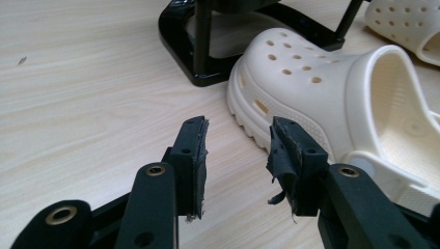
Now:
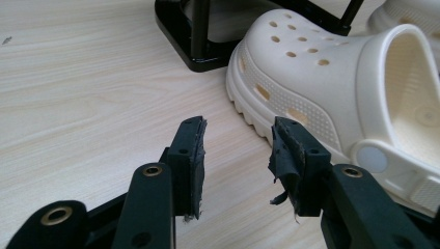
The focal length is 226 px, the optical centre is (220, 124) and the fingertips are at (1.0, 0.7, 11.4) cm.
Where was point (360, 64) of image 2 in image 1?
[349, 83]
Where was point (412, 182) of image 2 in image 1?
[397, 189]
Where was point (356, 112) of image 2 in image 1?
[346, 126]
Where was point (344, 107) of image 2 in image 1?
[335, 121]
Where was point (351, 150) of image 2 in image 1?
[343, 161]
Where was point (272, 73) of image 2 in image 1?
[269, 89]
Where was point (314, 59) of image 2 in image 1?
[308, 77]
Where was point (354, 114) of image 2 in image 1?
[344, 128]
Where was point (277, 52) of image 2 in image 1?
[274, 70]
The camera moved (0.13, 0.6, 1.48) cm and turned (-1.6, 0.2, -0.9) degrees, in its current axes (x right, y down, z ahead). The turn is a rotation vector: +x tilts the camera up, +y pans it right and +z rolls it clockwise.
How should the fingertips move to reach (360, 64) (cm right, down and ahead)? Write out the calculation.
In image 1: (349, 83)
Lens distortion: small
Without the rotation = (349, 83) rotated by (1.6, -0.2, 0.9) degrees = (349, 79)
Shift in y = 79 − 64 = 15 px
Pixels from centre = 79 − 124 = -45 px
Depth = (focal length × move down − pixels from centre × move ahead) ÷ shift = (226 × 0.6 − (-45) × 1.48) ÷ 15 = (135.6 − (-66.6)) ÷ 15 = 202.2 ÷ 15 = 13.5 cm
Right of the camera = (x − centre x) × depth ÷ focal length = (360 − 220) × 13.5 ÷ 226 = 8.4 cm
Down from the camera = (y − centre y) × depth ÷ focal length = (64 − 124) × 13.5 ÷ 226 = -3.6 cm
From the fingertips = (right, down, depth) − fingertips = (8.4, -3.6, 13.5) − (1.0, 0.7, 11.4) = (7.4, -4.3, 2.1) cm
Is that point where the fingertips would close? no
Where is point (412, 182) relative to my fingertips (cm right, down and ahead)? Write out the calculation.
In image 1: (397, 189)
Lens distortion: small
Without the rotation = (397, 189) rotated by (1.6, -0.2, 0.9) degrees = (393, 185)
Shift in x = 393 − 412 = -19 px
Pixels from centre = 393 − 220 = 173 px
Depth = (focal length × move right − pixels from centre × move ahead) ÷ shift = (226 × 0.13 − 173 × 1.48) ÷ (-19) = (29.38 − 256.04) ÷ (-19) = -226.66 ÷ (-19) = 11.9 cm
Right of the camera = (x − centre x) × depth ÷ focal length = (412 − 220) × 11.9 ÷ 226 = 10.1 cm
Down from the camera = (y − centre y) × depth ÷ focal length = (182 − 124) × 11.9 ÷ 226 = 3.1 cm
From the fingertips = (right, down, depth) − fingertips = (10.1, 3.1, 11.9) − (1.0, 0.7, 11.4) = (9.1, 2.4, 0.5) cm
Is that point where the fingertips would close? no
